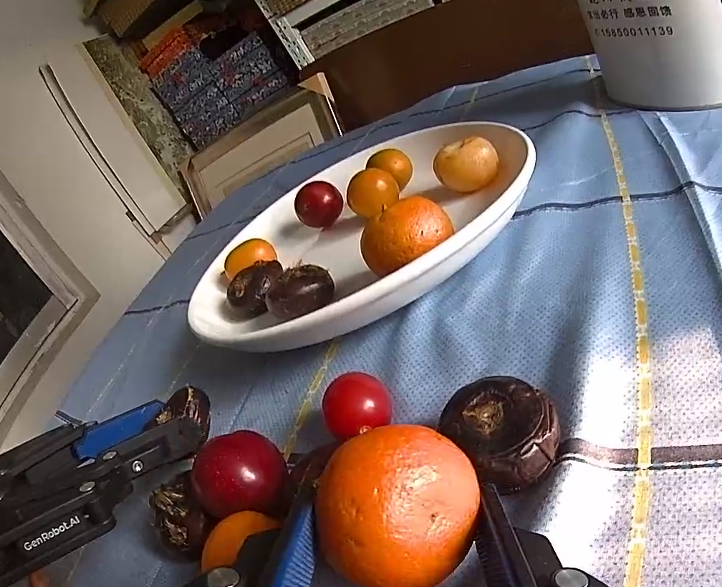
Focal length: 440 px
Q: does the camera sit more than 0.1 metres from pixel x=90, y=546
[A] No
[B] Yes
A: B
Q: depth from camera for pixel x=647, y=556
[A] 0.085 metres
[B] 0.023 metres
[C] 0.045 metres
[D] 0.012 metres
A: A
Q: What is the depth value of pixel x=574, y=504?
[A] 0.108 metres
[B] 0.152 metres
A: A
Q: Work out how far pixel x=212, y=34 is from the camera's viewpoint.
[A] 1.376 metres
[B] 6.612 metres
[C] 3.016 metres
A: A
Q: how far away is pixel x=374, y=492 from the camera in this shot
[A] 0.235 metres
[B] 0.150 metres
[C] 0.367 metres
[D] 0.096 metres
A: D
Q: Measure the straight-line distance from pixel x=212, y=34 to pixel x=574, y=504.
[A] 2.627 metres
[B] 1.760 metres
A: B
